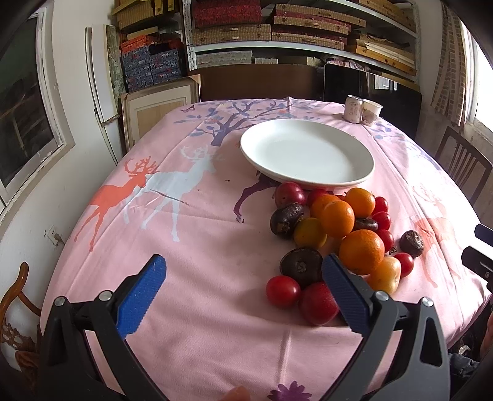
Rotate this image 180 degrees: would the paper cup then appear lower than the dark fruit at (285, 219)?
Yes

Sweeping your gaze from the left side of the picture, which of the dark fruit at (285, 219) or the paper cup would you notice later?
The paper cup

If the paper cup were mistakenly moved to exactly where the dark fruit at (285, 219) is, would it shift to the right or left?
Left

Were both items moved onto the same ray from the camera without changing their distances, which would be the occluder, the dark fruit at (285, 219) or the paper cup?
The dark fruit

